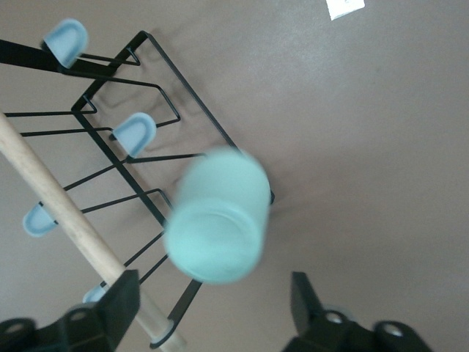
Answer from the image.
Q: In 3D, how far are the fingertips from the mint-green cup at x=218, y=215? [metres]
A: 0.039 m
